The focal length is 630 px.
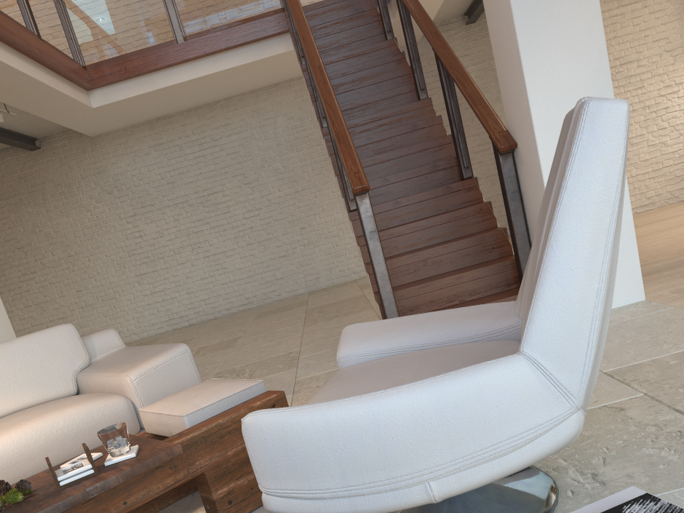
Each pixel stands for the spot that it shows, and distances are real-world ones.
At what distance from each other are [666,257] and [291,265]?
5624 mm

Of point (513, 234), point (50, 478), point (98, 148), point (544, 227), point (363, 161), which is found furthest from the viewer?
point (98, 148)

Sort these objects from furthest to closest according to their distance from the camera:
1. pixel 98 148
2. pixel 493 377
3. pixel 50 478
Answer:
1. pixel 98 148
2. pixel 50 478
3. pixel 493 377

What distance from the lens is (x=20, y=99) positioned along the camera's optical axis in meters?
6.78

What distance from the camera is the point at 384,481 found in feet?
4.29

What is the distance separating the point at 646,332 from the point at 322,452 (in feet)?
7.42

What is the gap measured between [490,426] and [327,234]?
815cm

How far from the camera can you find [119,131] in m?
9.26

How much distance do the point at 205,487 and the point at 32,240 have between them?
8.32 m

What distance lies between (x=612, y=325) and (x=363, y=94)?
12.4 ft

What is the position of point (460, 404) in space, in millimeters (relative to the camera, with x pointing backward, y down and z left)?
(-1315, 312, -252)

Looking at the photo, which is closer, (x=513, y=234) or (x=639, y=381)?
(x=639, y=381)

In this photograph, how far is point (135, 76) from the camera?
783 centimetres

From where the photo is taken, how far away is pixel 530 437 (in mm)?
1322

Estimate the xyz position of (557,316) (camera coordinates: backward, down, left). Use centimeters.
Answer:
(-136, 13, -46)

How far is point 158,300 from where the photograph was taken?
30.8 feet

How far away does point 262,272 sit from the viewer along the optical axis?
30.9 ft

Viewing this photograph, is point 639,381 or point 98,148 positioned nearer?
point 639,381

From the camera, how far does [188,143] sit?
930 centimetres

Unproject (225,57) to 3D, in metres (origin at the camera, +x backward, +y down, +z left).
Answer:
(-7.89, -2.24, 1.34)

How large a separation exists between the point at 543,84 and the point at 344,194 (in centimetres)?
194

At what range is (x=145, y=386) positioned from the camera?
2.89 m

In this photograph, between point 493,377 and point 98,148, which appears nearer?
point 493,377
